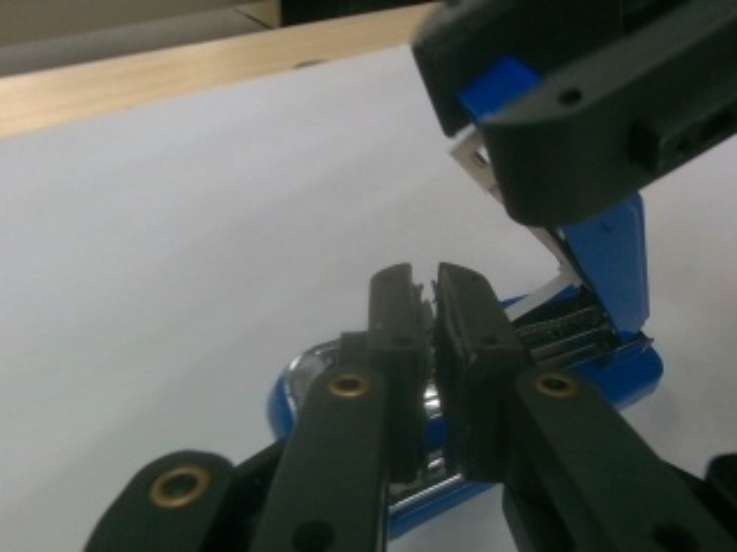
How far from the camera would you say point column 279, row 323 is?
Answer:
17.9 cm, roughly.
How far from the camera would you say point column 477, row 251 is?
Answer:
22.2 cm, roughly.
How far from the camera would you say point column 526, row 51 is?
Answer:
9.7 cm, roughly.
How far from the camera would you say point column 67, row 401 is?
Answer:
14.8 cm, roughly.
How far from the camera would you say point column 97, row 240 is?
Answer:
19.4 cm, roughly.
